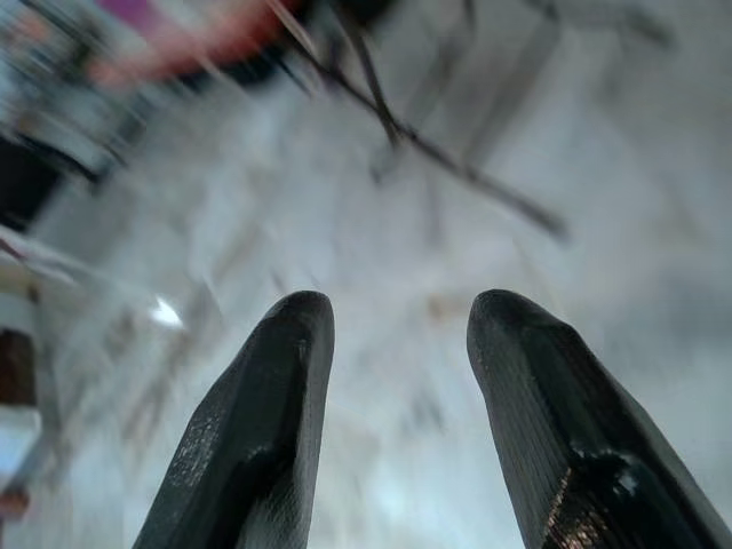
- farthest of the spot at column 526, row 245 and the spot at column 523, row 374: the spot at column 526, row 245
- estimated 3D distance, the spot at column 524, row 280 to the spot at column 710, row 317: 32.1 cm
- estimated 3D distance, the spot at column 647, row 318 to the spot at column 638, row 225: 18.3 cm
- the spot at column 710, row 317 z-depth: 77.9 cm
